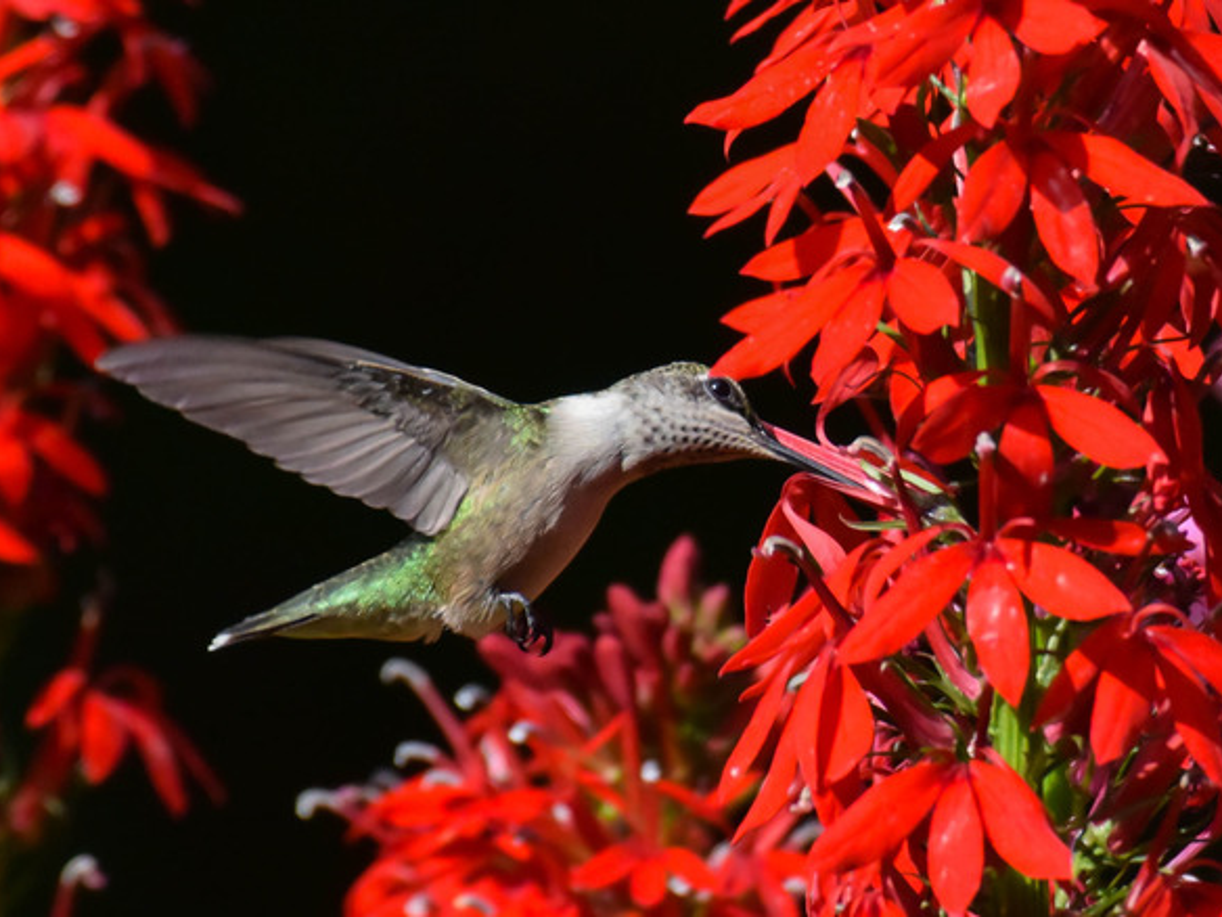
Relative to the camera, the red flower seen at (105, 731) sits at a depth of 45 cm.
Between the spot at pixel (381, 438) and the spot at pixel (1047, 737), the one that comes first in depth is the spot at pixel (1047, 737).
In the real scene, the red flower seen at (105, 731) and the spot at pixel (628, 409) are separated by 11 cm, point to point.
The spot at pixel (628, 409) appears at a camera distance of 37 cm.
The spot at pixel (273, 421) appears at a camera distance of 39 cm.
